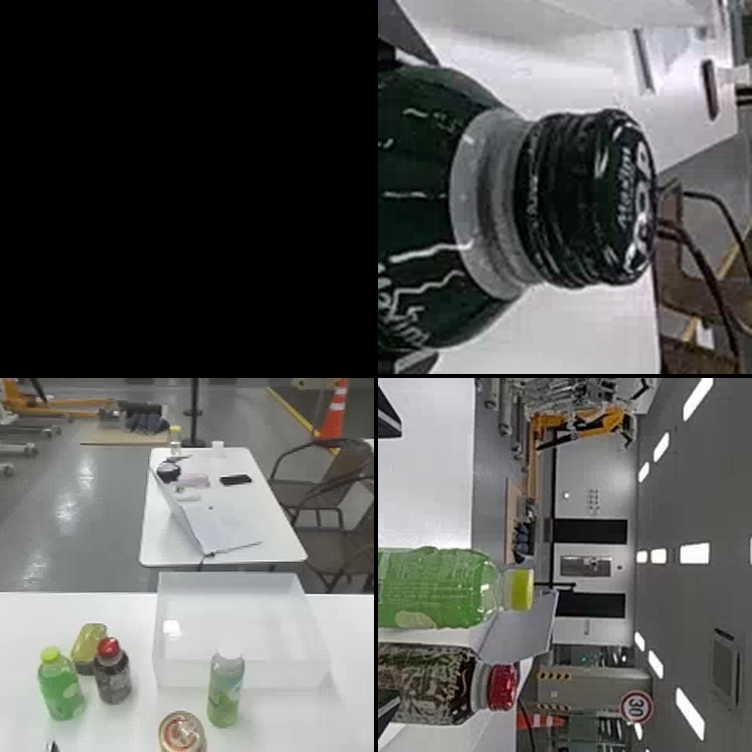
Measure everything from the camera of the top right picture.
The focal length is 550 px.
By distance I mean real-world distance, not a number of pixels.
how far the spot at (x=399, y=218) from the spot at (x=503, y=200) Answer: About 0.020 m.
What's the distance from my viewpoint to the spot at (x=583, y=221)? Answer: About 0.110 m.
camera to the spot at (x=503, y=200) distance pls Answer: About 0.117 m.
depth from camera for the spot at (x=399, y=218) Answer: About 0.114 m.
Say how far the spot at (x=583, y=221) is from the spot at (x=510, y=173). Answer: About 0.020 m.
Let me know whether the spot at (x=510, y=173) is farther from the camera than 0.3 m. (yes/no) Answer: No.
